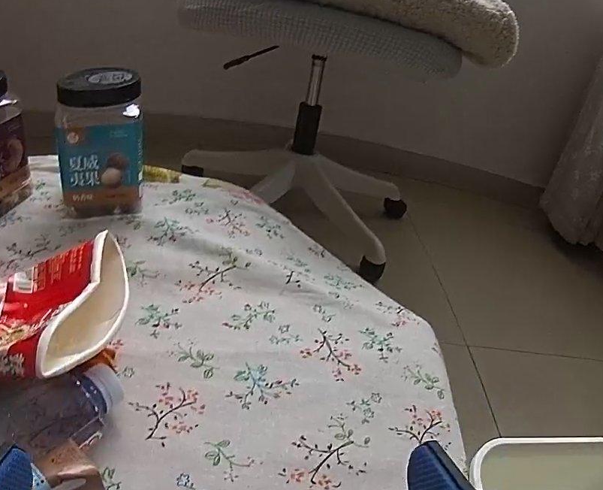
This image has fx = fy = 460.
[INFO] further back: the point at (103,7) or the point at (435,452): point at (103,7)
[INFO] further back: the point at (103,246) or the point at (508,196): point at (508,196)
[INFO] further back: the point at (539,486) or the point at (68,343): point at (539,486)
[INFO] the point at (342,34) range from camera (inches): 26.2
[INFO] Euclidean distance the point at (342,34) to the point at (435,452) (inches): 26.8
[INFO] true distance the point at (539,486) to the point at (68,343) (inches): 17.3
